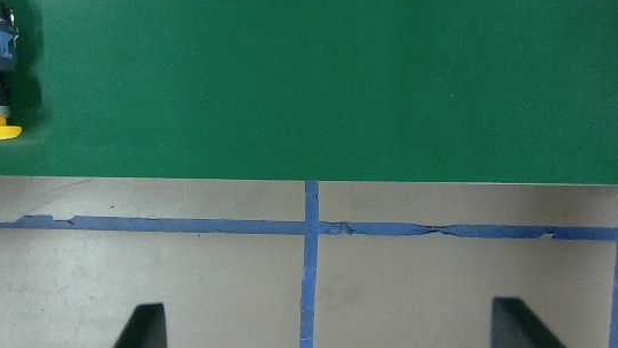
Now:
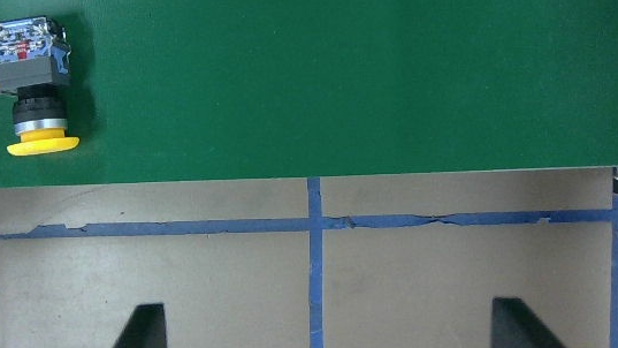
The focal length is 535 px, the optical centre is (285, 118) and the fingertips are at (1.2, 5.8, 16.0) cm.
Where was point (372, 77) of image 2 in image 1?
[372, 80]
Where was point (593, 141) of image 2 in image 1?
[598, 158]
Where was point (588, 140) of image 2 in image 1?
[593, 157]
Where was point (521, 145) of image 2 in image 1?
[522, 159]
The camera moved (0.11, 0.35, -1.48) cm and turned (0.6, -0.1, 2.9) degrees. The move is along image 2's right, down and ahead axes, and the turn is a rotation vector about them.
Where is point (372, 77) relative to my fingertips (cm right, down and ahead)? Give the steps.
Same point in image 1: (372, 80)
Lens distortion: small
With the camera's turn undone = (372, 80) rotated by (-0.6, 0.1, -2.9) degrees = (371, 81)
Parallax in y = 81 - 77 = 4 px, too small to triangulate
Depth by eye ≈ 34.1 cm
Right of the camera = (x - centre x) · depth / focal length = (372 - 285) · 34.1 / 535 = 5.5 cm
Down from the camera = (y - centre y) · depth / focal length = (77 - 118) · 34.1 / 535 = -2.6 cm
From the fingertips = (right, down, depth) - fingertips = (5.5, -2.6, 34.1) - (1.2, 5.8, 16.0) = (4.3, -8.4, 18.1) cm
Between the fingers? no
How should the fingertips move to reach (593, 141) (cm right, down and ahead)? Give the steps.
Same point in image 1: (598, 158)
Lens distortion: small
With the camera's turn undone = (598, 158) rotated by (-0.6, 0.1, -2.9) degrees = (601, 148)
Parallax in x = 601 - 593 = 8 px, too small to triangulate
Depth by eye ≈ 34.2 cm
Right of the camera = (x - centre x) · depth / focal length = (593 - 285) · 34.2 / 535 = 19.7 cm
Down from the camera = (y - centre y) · depth / focal length = (141 - 118) · 34.2 / 535 = 1.5 cm
From the fingertips = (right, down, depth) - fingertips = (19.7, 1.5, 34.2) - (1.2, 5.8, 16.0) = (18.5, -4.3, 18.2) cm
Between the fingers? no
